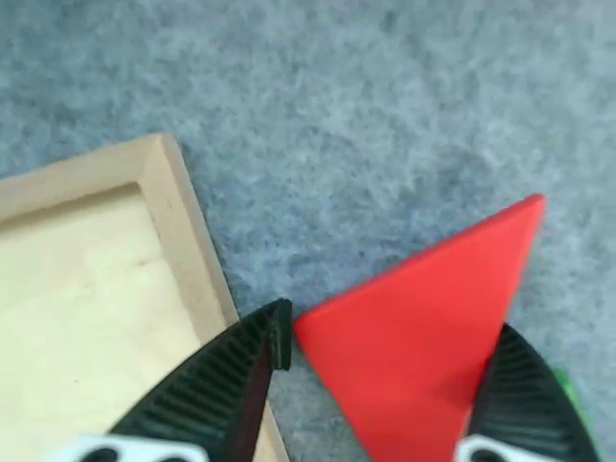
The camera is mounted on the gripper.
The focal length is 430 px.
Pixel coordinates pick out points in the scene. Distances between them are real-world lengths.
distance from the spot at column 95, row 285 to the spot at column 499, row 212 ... 10.9 centimetres
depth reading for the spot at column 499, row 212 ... 10.6 centimetres
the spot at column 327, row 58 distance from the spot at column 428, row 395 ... 8.5 centimetres
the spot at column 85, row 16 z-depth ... 10.2 centimetres
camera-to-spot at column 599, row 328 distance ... 11.3 centimetres
